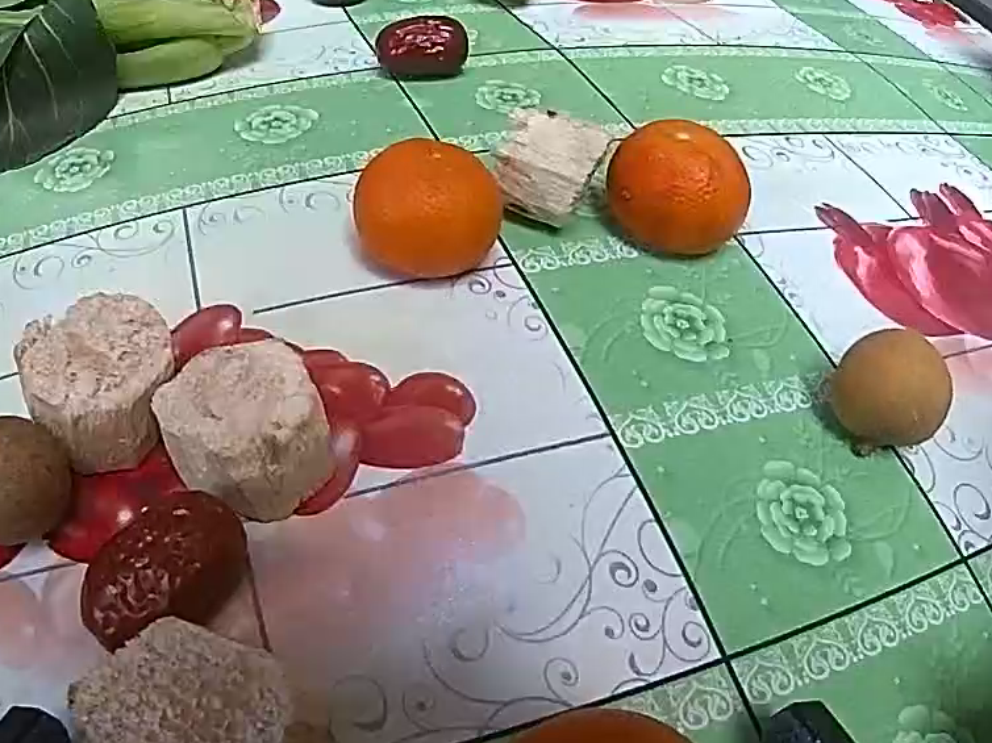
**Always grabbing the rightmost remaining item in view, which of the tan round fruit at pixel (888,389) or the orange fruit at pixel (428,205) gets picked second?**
the orange fruit

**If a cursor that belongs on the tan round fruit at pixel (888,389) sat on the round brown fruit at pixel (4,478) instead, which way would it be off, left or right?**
left

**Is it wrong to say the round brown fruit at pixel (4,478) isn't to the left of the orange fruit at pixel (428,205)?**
yes

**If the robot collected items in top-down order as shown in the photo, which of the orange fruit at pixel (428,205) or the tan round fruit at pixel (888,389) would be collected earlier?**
the orange fruit

